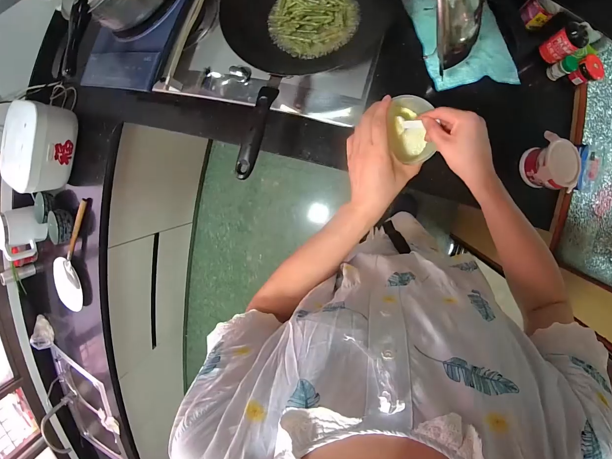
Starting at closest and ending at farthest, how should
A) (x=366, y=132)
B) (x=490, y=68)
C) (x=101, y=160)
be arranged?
(x=366, y=132)
(x=490, y=68)
(x=101, y=160)

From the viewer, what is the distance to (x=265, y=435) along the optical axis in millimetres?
200

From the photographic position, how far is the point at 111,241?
37.49 inches

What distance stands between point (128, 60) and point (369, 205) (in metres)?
0.69

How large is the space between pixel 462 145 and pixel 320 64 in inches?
15.98

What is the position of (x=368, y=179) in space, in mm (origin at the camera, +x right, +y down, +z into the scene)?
(84, -67, 401)

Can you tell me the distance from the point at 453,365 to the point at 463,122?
0.29 m

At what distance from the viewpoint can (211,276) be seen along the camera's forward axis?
5.550 feet

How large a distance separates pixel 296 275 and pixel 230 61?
22.90 inches

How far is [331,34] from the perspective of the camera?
1.815ft

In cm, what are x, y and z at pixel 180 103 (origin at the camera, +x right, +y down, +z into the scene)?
(-34.5, -32.7, 71.6)

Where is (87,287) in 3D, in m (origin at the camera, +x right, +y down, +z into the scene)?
(-0.835, 0.226, 0.921)

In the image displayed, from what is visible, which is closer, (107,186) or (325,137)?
(325,137)

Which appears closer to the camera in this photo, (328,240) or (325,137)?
(328,240)

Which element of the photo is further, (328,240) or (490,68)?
(490,68)

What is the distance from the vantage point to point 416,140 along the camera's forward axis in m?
0.46

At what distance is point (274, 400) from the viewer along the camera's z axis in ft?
0.74

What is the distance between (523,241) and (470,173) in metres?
0.12

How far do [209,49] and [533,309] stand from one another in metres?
0.90

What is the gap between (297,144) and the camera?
67.1 centimetres

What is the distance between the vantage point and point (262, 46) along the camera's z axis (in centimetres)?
52.6

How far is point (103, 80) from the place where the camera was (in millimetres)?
597

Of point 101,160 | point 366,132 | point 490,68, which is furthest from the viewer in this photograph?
point 101,160
